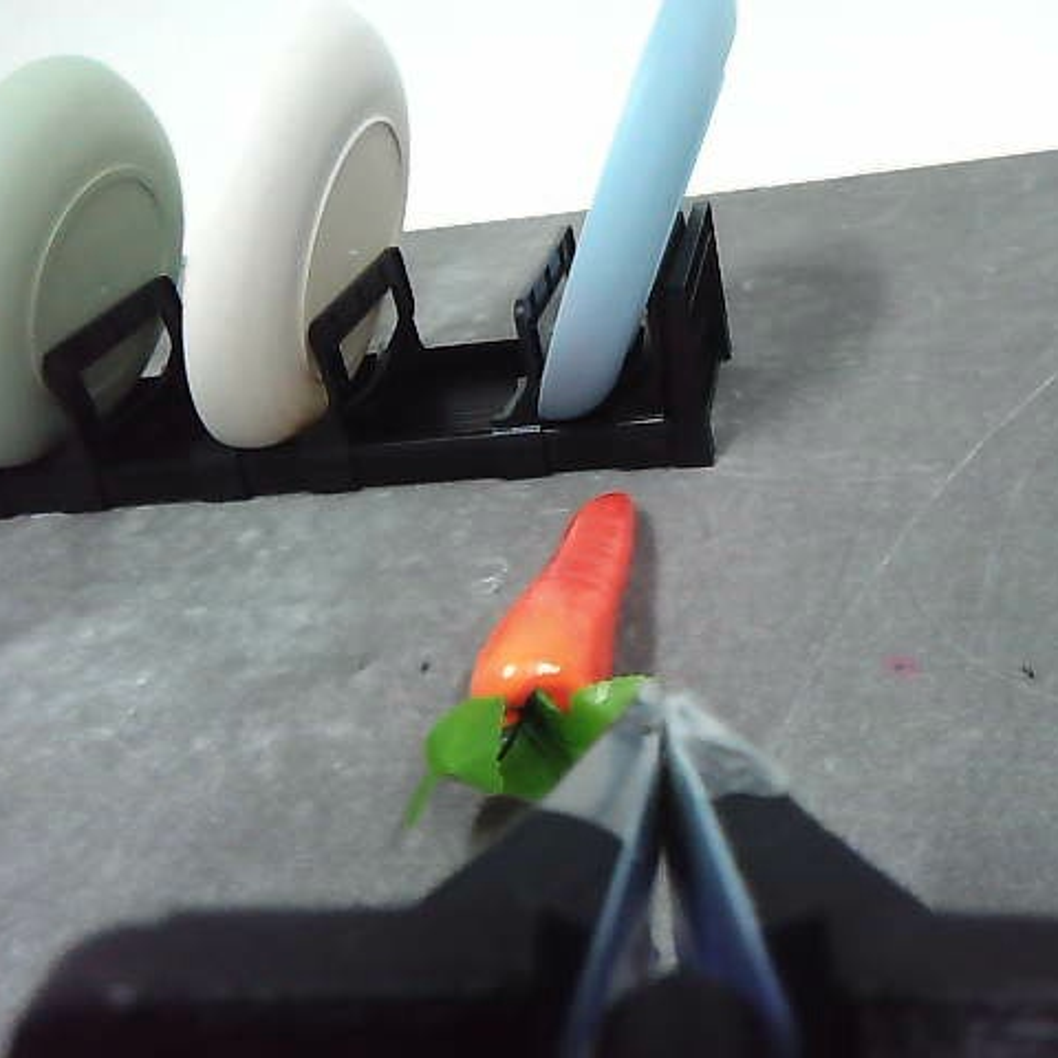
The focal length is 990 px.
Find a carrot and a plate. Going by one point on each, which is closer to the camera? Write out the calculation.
Carrot: at (552, 644), depth ≈ 28.9 cm
Plate: at (675, 89), depth ≈ 33.2 cm
Depths: 28.9 < 33.2
Closer to the camera: carrot
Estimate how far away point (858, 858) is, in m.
0.09
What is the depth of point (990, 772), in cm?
26.8
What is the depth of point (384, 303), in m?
0.54
